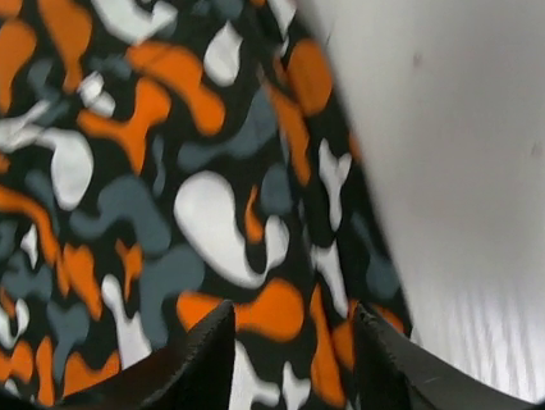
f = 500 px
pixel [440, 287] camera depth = 206 mm
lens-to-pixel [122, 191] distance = 258 mm
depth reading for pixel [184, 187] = 239 mm
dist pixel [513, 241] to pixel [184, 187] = 144 mm
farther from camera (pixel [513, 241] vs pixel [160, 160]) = pixel [160, 160]
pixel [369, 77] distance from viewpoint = 204 mm
